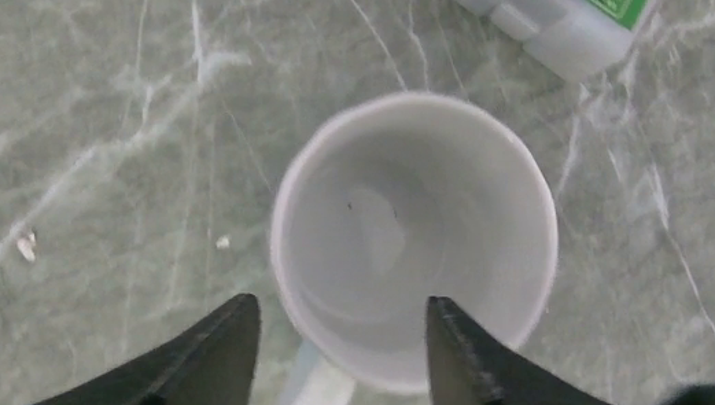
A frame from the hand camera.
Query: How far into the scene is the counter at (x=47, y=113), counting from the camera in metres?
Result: About 0.241 metres.
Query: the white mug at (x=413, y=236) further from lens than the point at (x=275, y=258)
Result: Yes.
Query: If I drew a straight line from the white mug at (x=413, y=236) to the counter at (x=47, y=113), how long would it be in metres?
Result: About 0.158 metres.
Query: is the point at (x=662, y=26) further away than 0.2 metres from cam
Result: Yes.
